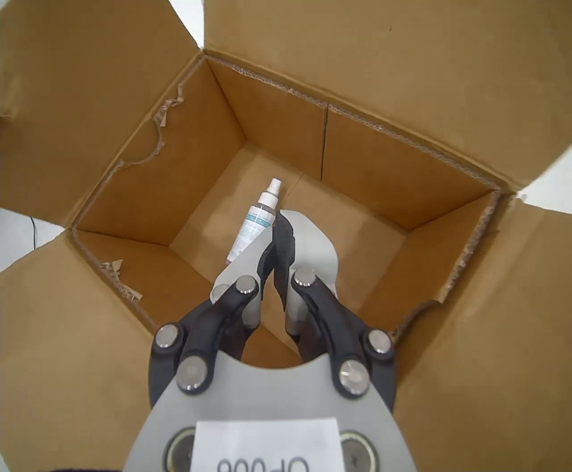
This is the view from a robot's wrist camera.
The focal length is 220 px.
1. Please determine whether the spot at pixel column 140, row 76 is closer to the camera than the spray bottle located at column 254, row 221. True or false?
True.
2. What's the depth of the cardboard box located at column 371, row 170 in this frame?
0.21 metres.
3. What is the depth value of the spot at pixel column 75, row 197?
0.20 metres.
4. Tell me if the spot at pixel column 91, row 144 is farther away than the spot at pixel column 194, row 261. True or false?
False.
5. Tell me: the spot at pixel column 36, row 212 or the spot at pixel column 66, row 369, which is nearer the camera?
The spot at pixel column 66, row 369.
